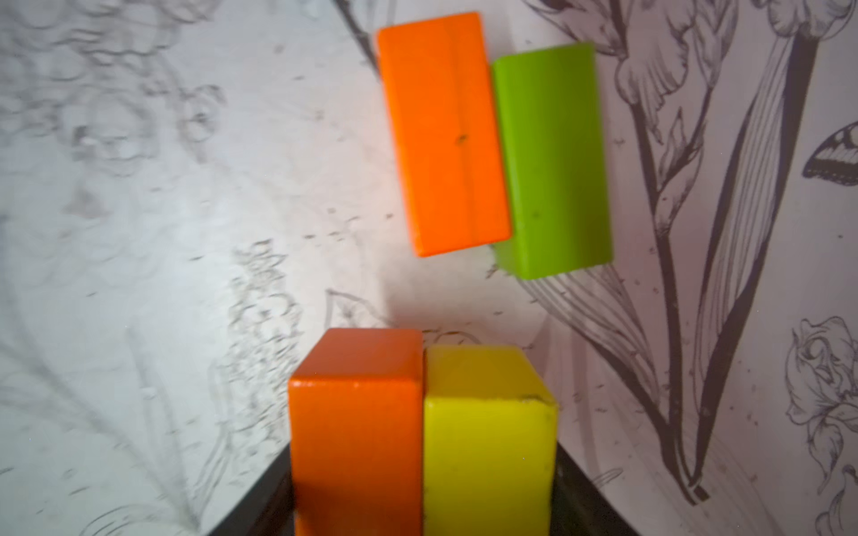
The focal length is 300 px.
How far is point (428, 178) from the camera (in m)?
0.086
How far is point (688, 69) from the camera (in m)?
0.117
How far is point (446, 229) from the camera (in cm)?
8.8
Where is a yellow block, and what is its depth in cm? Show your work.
Position in the image: (489, 410)
Opposite edges: (424, 440), (555, 441)
Size in the image = √((555 - 424)² + (441 - 440)²) = 131 px
True size ≈ 2.9 cm
Depth = focal length · true size / size in the image = 300 · 2.9 / 131 = 6.6 cm
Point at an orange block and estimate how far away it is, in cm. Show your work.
Position in the image: (433, 64)
Opposite edges: (395, 143), (496, 125)
Size in the image = √((496 - 395)² + (143 - 125)²) = 103 px
True size ≈ 2.9 cm
Depth = focal length · true size / size in the image = 300 · 2.9 / 103 = 8.4 cm
